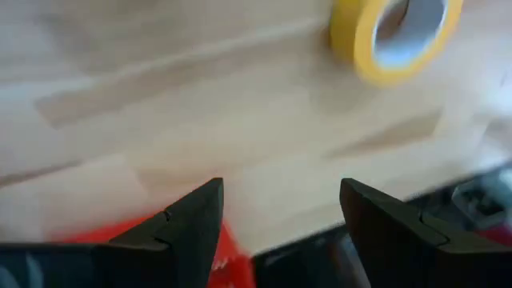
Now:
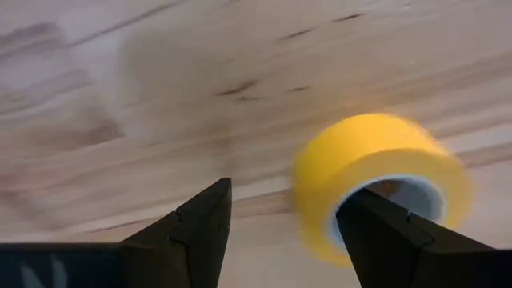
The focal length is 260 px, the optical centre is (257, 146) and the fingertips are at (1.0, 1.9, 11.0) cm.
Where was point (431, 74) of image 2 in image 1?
out of view
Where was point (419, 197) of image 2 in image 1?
[432, 0]
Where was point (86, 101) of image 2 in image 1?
out of view
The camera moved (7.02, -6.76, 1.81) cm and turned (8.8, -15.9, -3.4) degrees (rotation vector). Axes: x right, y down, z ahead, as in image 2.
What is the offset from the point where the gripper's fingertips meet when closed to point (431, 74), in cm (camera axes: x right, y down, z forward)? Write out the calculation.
In image 1: out of view, so can't triangulate
Depth ≈ 9.0 cm
Right of the camera = (x − centre x) × depth / focal length = (431 − 257) × 9.0 / 260 = 6.0 cm
Down from the camera = (y − centre y) × depth / focal length = (74 − 146) × 9.0 / 260 = -2.5 cm
Offset = (right, down, depth) − fingertips = (6.0, -2.5, 9.0) − (1.0, 1.9, 11.0) = (5.0, -4.4, -2.0) cm
If I closed now, would that point be between the fingertips? no
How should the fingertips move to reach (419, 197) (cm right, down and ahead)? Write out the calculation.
In image 1: (432, 0)
Lens distortion: small
Without the rotation = (432, 0) rotated by (-8.8, 15.9, 3.4) degrees = (553, 32)
Shift in y = 32 − 197 = -165 px
Pixels from centre = 32 − 146 = -114 px
Depth = (focal length × move down − pixels from centre × move ahead) / shift = (260 × (-6.76) − (-114) × 1.81) / (-165) = (-1757.6 − (-206.34)) / (-165) = -1551.26 / (-165) = 9.4 cm
Right of the camera = (x − centre x) × depth / focal length = (419 − 257) × 9.4 / 260 = 5.9 cm
Down from the camera = (y − centre y) × depth / focal length = (197 − 146) × 9.4 / 260 = 1.8 cm
Offset = (right, down, depth) − fingertips = (5.9, 1.8, 9.4) − (1.0, 1.9, 11.0) = (4.9, -0.1, -1.6) cm
If I closed now, would that point be between the fingertips? maybe
